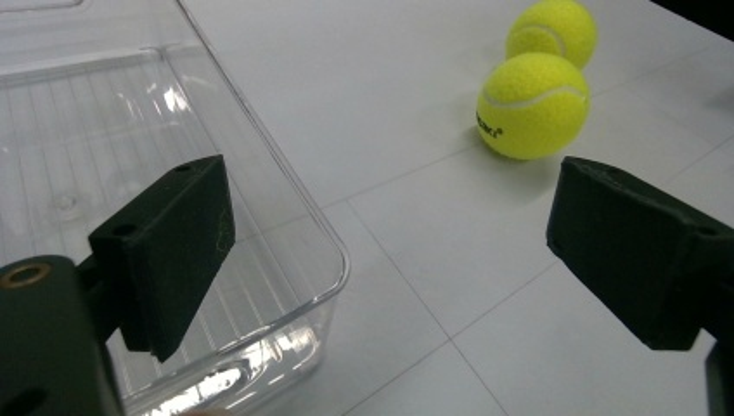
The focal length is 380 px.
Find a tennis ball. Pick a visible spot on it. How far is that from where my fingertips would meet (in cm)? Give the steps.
Where the fingertips would meet: at (383, 191), depth ≈ 10.8 cm
Tennis ball: at (534, 101), depth ≈ 21.2 cm
Forward = object depth − fingertip depth = 21.2 − 10.8 = 10.4 cm
Right of the fingertips ≈ 9.0 cm
Down from the fingertips ≈ -5.6 cm
Total distance = √(forward² + right² + down²) = √(10.4² + 9.0² + (-5.6)²) = 14.8 cm
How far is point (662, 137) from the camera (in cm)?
30.3
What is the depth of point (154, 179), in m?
0.198
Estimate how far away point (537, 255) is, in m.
0.207
